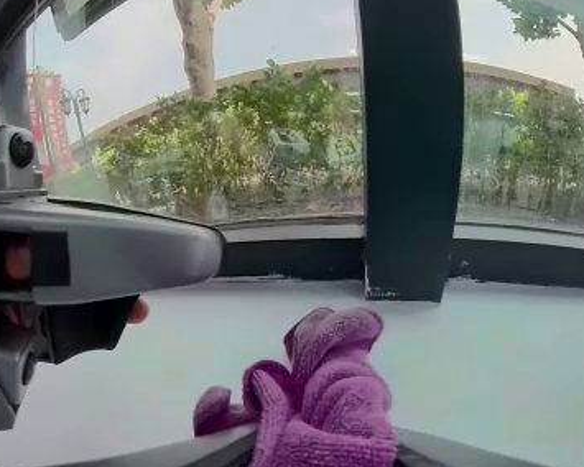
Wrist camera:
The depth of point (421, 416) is 0.103 m.
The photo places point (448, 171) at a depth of 0.175 m.
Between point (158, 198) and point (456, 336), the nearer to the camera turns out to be point (456, 336).
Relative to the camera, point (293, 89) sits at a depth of 0.318 m.
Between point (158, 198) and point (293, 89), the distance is 0.272 m.
